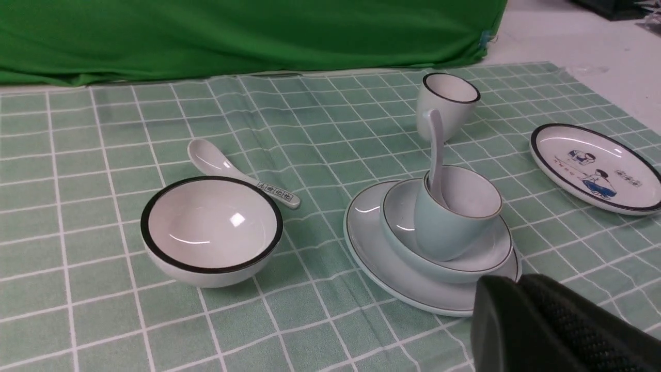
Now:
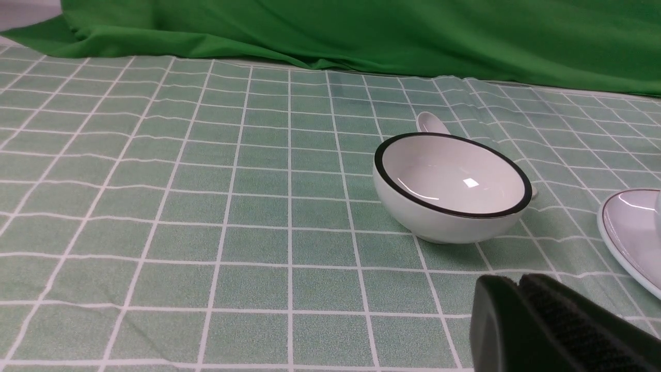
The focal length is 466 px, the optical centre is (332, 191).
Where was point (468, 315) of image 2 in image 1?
[243, 346]
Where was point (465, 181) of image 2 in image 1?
[231, 219]
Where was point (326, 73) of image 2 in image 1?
[91, 91]
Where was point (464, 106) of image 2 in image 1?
[237, 113]
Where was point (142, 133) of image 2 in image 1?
out of view
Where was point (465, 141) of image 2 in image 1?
[226, 180]
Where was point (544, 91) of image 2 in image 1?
[311, 78]
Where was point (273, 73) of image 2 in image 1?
[27, 100]
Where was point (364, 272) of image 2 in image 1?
[149, 332]
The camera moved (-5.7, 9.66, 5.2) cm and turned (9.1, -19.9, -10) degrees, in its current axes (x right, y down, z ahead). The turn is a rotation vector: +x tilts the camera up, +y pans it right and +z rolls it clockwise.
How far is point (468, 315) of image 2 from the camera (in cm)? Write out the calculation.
Same point in image 1: (243, 346)
Lens distortion: small
Corrected for the turn = (243, 346) rotated by (-9.1, 19.9, 10) degrees = (372, 426)
Shift in y = 426 - 315 = 111 px
Pixels from centre = 426 - 191 = 235 px
Depth = (focal length · move down - pixels from centre · move ahead) / shift = (466 · 9.66 - 235 · 5.2) / 111 = (4501.56 - 1222) / 111 = 3279.56 / 111 = 29.5 cm
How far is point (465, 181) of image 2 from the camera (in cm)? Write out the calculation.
Same point in image 1: (231, 219)
Lens distortion: small
Corrected for the turn = (231, 219) rotated by (-9.1, 19.9, 10) degrees = (384, 290)
Shift in y = 290 - 181 = 109 px
Pixels from centre = 290 - 191 = 99 px
Depth = (focal length · move down - pixels from centre · move ahead) / shift = (466 · 9.66 - 99 · 5.2) / 109 = (4501.56 - 514.8) / 109 = 3986.76 / 109 = 36.6 cm
